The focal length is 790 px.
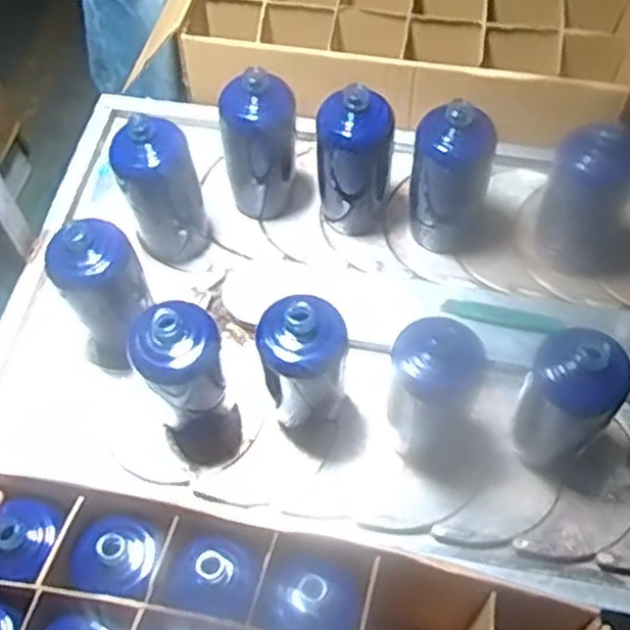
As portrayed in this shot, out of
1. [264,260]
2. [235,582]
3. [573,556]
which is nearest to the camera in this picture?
[235,582]

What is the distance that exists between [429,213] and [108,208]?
40.3 cm

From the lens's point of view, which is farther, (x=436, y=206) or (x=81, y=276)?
(x=436, y=206)

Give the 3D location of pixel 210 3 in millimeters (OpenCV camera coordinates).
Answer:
(-132, -393, 1003)

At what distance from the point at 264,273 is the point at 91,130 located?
0.321m

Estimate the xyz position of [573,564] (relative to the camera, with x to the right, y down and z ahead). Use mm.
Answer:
(241, 232, 732)

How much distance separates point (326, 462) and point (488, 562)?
184 millimetres

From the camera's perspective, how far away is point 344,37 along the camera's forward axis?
97.7 cm

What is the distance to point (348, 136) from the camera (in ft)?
2.693

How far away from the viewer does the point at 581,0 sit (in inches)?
39.33

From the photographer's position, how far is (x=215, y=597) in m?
0.639

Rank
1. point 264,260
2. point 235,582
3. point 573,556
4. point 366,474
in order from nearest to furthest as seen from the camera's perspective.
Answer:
1. point 235,582
2. point 573,556
3. point 366,474
4. point 264,260

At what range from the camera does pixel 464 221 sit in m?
0.883

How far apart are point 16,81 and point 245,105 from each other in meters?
1.409

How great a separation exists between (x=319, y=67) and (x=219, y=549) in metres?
0.578

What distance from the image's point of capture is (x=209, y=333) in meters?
0.683

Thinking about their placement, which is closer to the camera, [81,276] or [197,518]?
[197,518]

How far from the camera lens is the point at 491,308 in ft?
2.817

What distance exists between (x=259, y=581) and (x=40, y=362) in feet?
1.355

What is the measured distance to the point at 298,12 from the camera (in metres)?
0.986

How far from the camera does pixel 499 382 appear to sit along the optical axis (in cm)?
80.3

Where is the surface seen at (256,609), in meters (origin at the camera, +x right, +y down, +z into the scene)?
(-0.047, 0.237, 0.630)
